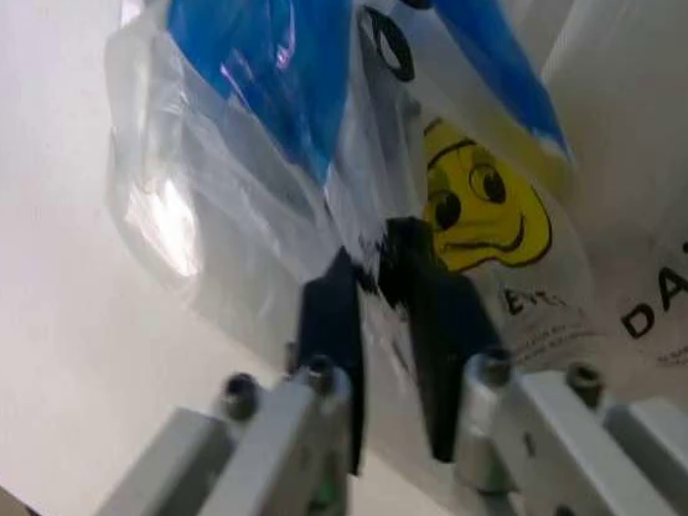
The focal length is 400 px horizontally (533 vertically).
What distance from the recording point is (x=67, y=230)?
1.078 feet

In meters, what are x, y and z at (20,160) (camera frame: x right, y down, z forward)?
(-0.254, -0.057, 0.307)

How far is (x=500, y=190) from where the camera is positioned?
7.23 inches

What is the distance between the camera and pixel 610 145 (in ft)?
0.523

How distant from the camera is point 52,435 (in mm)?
502

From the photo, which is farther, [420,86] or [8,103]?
[8,103]

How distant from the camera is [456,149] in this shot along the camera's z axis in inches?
7.01

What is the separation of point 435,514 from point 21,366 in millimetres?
469

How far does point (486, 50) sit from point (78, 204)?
1.018ft

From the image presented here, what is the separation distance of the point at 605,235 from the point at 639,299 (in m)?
0.034

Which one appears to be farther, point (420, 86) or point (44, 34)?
point (44, 34)

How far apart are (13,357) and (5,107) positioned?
0.260 m

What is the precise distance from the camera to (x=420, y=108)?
169 millimetres

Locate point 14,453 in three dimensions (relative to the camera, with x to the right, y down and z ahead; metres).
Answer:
(-0.472, 0.209, 0.554)

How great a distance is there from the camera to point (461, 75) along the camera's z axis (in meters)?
0.160

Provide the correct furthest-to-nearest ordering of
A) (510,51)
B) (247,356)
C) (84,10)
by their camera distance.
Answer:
(247,356) → (84,10) → (510,51)

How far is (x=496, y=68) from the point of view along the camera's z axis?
0.505 ft

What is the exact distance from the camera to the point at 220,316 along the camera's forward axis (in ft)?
1.014

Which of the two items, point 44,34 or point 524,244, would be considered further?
point 44,34

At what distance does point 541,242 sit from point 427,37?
0.291 feet

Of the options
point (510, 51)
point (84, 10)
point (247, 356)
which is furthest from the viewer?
point (247, 356)

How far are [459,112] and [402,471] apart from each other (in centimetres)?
26.8

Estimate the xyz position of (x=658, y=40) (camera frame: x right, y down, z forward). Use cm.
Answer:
(10.7, -5.6, 14.0)
